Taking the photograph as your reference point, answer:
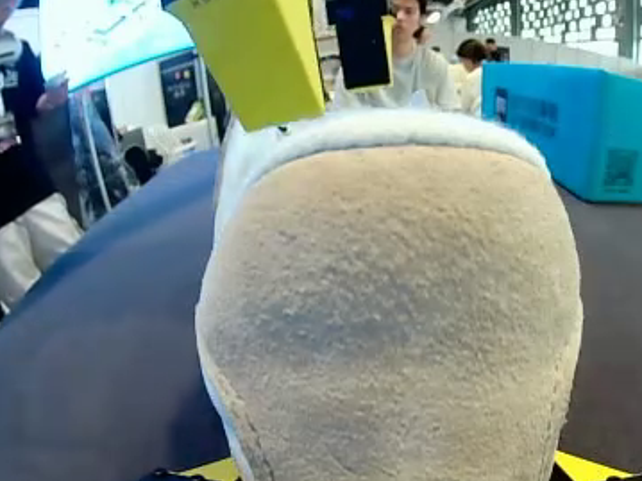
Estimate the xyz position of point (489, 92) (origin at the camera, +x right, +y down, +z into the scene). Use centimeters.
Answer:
(26.2, -26.3, 55.6)

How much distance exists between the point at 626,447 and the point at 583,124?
32.4 centimetres

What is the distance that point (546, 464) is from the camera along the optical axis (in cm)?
5.1

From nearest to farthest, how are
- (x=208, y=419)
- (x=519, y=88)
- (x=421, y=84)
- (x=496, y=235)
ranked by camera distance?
1. (x=496, y=235)
2. (x=208, y=419)
3. (x=519, y=88)
4. (x=421, y=84)

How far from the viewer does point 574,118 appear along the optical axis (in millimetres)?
314

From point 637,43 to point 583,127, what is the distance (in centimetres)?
666.3

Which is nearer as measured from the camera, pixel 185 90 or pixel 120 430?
pixel 120 430

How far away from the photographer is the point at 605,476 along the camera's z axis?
2.27 inches

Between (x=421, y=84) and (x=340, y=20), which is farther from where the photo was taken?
(x=421, y=84)

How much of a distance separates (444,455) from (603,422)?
118mm

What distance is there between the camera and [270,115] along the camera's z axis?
79mm

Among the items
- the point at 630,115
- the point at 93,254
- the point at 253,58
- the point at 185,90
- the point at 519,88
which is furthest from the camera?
the point at 185,90

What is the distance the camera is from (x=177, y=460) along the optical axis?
135mm

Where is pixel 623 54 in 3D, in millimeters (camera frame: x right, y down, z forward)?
(4308, -3293, 3967)

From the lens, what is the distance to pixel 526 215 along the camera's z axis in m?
0.05

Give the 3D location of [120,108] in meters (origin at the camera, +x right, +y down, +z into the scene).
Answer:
(-2.522, -1.714, 3.992)

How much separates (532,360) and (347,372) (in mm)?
29

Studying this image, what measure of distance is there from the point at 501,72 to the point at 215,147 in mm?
660

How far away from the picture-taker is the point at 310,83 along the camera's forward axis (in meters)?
0.07

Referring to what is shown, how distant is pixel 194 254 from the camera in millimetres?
324

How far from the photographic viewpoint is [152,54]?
155.8cm

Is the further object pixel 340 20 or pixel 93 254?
pixel 93 254

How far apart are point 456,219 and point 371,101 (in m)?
1.48
